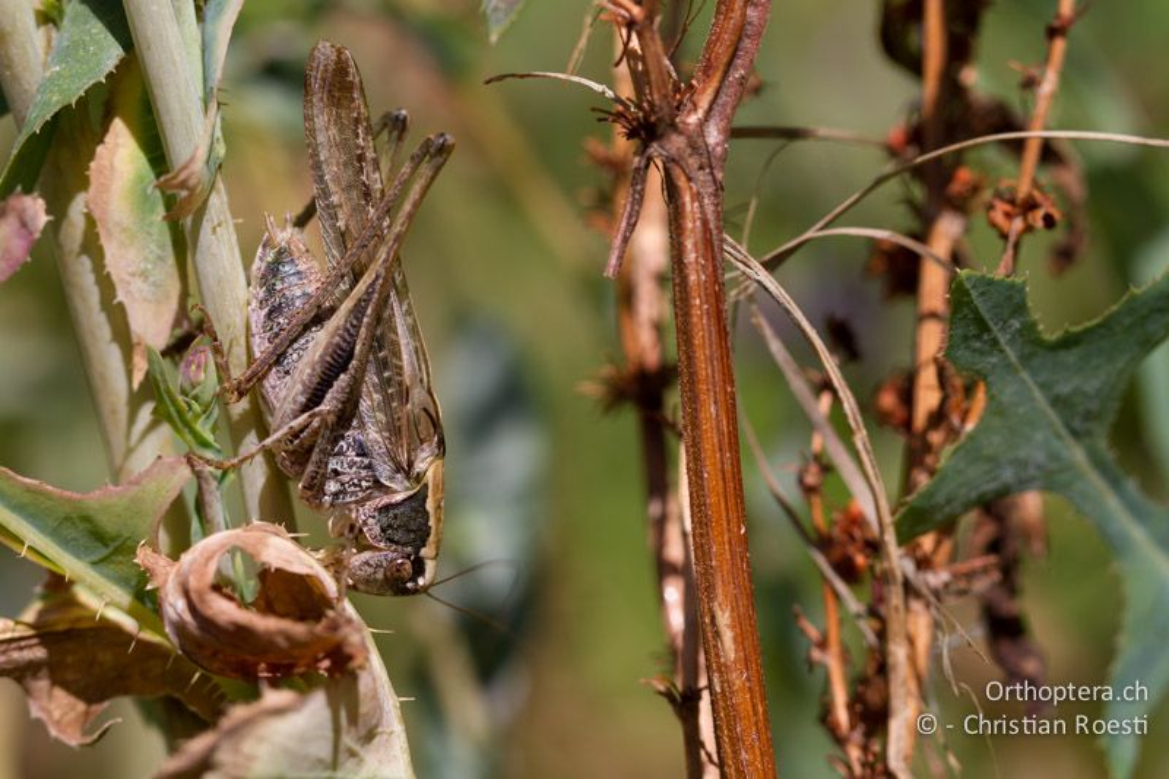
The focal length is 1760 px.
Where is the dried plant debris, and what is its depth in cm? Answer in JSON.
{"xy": [257, 624], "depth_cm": 7.0}
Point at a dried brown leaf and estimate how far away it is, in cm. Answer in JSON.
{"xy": [133, 219], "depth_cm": 7.8}
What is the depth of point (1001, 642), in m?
0.097
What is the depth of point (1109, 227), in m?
0.120
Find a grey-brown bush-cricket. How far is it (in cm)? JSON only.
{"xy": [354, 344], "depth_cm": 9.9}
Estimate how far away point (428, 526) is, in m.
0.101
